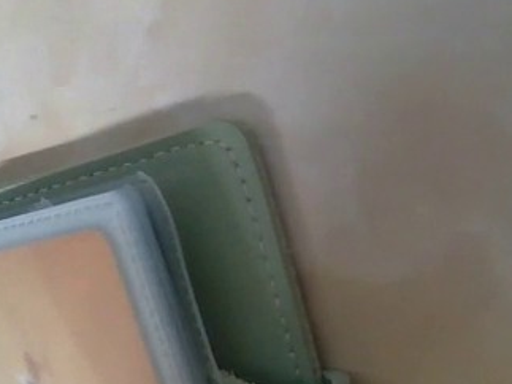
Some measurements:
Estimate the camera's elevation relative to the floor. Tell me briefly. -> The lens's height over the floor is 3.3 inches.
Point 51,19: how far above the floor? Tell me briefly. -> Measured up from the floor, point 51,19 is at 0.0 inches.
